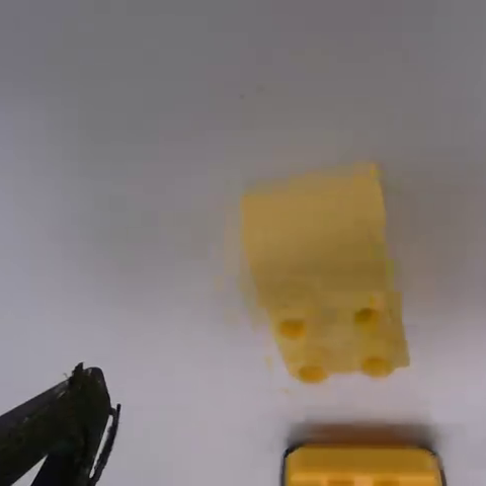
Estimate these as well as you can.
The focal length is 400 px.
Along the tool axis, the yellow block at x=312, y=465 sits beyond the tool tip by 0.020 meters.
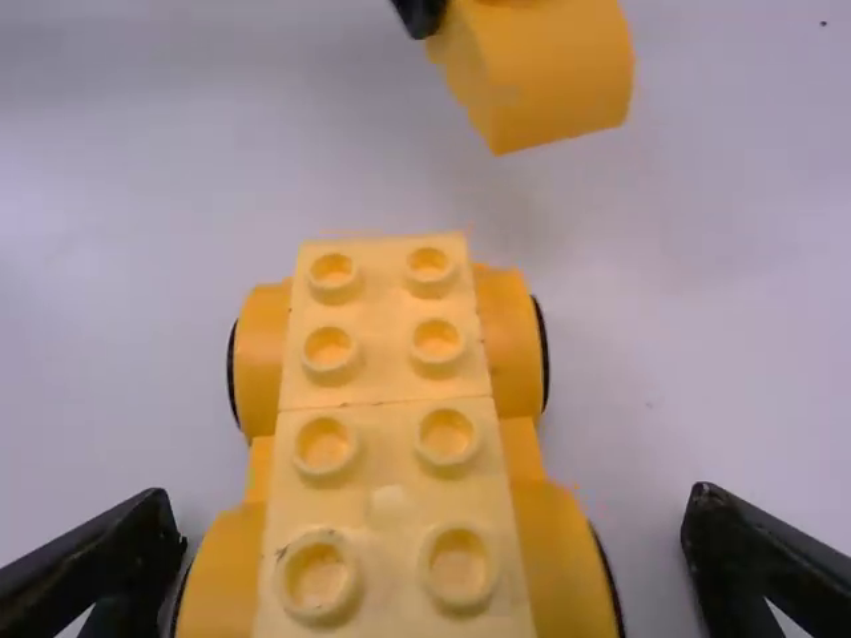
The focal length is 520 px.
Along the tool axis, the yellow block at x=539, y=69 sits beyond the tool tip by 0.043 meters.
